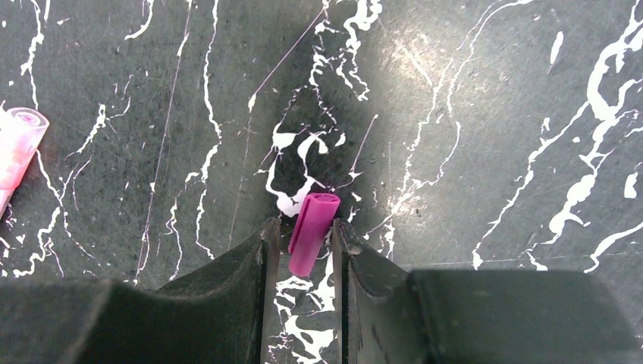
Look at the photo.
(1) Figure out the length of the magenta pen cap at (311, 231). Report lengths in centimetres. Answer in a sentence.
Solution: It measures roughly 4.2 centimetres.
(2) The magenta pen cap at (311, 231) width? Report lengths in centimetres. Tell me briefly.
Solution: Around 1.4 centimetres across.
(3) What distance separates the magenta pen cap at (311, 231) from the camera? Report lengths in centimetres. Answer in a sentence.
Solution: That's 14.5 centimetres.
